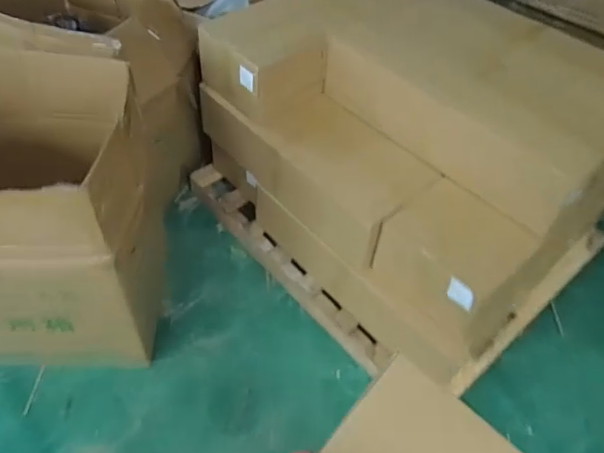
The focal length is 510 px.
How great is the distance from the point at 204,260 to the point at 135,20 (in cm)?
88.8

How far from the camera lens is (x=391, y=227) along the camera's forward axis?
1.38 m

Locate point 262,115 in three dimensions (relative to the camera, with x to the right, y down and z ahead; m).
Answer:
(-0.119, -0.336, 1.513)

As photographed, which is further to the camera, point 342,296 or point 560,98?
point 342,296

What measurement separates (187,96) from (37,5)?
618mm

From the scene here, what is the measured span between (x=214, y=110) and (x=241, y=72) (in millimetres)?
271

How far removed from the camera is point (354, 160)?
140.5cm

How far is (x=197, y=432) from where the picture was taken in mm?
1481

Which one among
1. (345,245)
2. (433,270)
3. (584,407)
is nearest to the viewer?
(433,270)

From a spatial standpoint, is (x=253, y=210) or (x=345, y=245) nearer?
(x=345, y=245)

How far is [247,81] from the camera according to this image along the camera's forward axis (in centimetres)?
148.1

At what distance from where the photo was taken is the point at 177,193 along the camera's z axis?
197.1 cm

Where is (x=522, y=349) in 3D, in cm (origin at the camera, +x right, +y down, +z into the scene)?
(71.1, 39.4, 174.7)

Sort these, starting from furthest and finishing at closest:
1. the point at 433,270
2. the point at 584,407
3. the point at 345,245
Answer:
the point at 584,407, the point at 345,245, the point at 433,270

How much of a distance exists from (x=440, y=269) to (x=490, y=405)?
59.4 cm

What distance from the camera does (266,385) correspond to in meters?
1.58

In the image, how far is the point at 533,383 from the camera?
5.587 ft

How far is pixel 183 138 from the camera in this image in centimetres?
188.6

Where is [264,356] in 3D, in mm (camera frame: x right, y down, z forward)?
(-121, 405, 1636)

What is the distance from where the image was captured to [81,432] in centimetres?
144.9

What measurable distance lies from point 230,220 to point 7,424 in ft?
2.98

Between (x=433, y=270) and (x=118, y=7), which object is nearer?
(x=433, y=270)

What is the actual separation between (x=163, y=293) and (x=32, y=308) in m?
0.57
